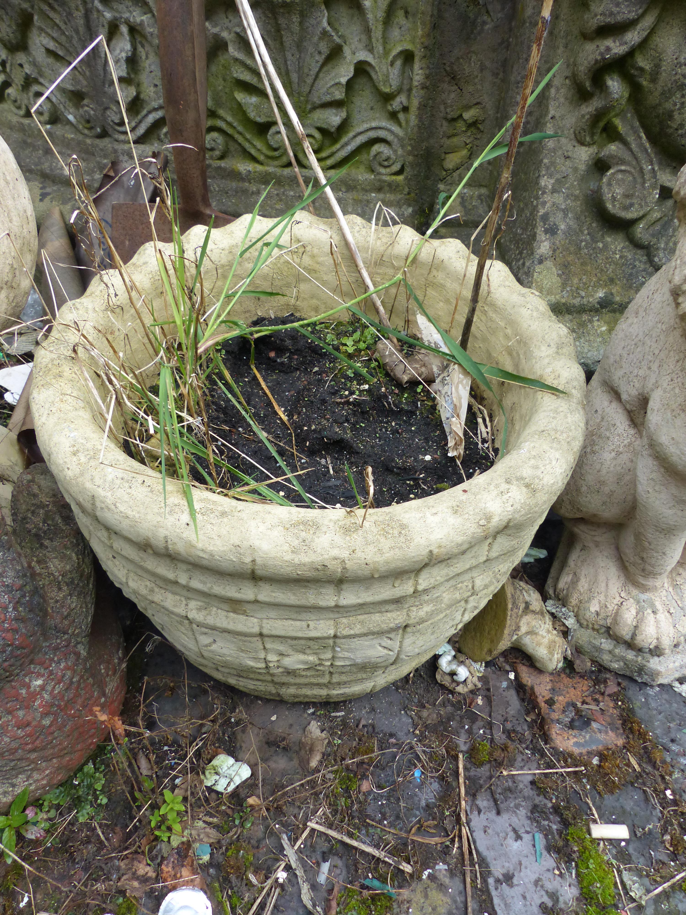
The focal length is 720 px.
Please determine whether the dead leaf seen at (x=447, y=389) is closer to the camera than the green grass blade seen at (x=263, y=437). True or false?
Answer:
false
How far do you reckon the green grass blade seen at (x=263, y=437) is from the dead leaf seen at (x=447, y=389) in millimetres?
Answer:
The dead leaf seen at (x=447, y=389) lies at a distance from the green grass blade seen at (x=263, y=437) of about 208 mm.
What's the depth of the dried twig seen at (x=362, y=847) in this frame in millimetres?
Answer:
From the lens, the dried twig seen at (x=362, y=847) is about 638 mm away.
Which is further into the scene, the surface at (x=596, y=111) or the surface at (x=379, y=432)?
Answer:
Given the surface at (x=596, y=111) and the surface at (x=379, y=432), the farther one from the lens is the surface at (x=596, y=111).
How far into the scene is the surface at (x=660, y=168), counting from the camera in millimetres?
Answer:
The distance from the camera to the surface at (x=660, y=168) is 877 mm.
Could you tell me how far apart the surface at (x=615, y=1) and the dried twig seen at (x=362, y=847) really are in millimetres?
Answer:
The distance from the surface at (x=615, y=1) to the dried twig seen at (x=362, y=847) is 892 mm.
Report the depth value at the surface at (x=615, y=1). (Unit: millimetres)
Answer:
The surface at (x=615, y=1) sits 771 mm from the camera.
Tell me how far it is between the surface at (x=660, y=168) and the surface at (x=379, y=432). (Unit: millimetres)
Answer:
Taking depth into account, the surface at (x=660, y=168) and the surface at (x=379, y=432) are 516 mm apart.
